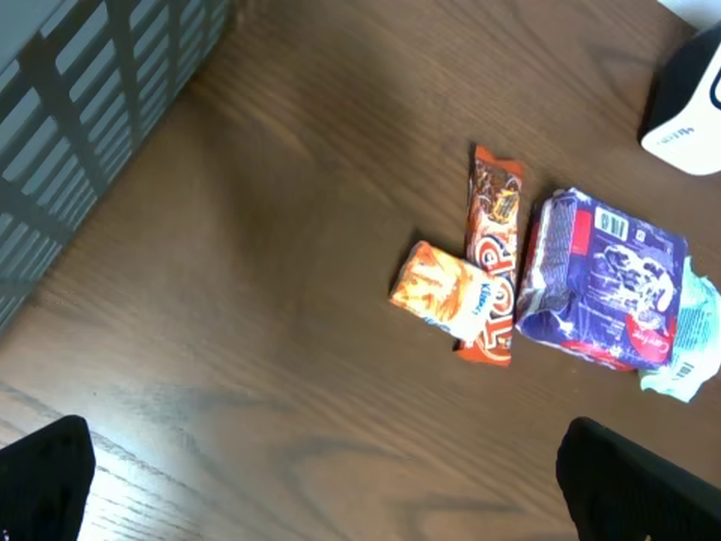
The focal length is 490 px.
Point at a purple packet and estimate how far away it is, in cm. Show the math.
Position in the image: (598, 301)
Opposite edges: (527, 264), (680, 297)
Apparent size = sqrt((680 - 527)^2 + (297 - 264)^2) = 157 px
Actual size: about 12.7 cm
Depth = focal length * actual size / apparent size = 490 * 12.7 / 157 = 39.6 cm
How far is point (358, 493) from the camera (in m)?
0.37
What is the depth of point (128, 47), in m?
0.21
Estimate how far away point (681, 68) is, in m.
0.47
